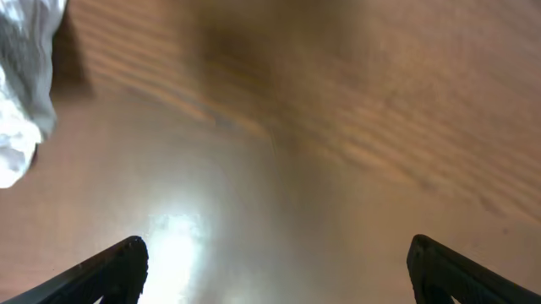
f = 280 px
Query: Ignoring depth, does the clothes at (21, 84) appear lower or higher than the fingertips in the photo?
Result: higher
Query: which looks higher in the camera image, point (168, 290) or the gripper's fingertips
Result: the gripper's fingertips
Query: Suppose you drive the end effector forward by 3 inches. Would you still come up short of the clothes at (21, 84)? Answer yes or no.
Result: yes
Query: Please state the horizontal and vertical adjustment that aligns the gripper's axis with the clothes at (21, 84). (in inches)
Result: 6.8 inches to the left; 1.3 inches up
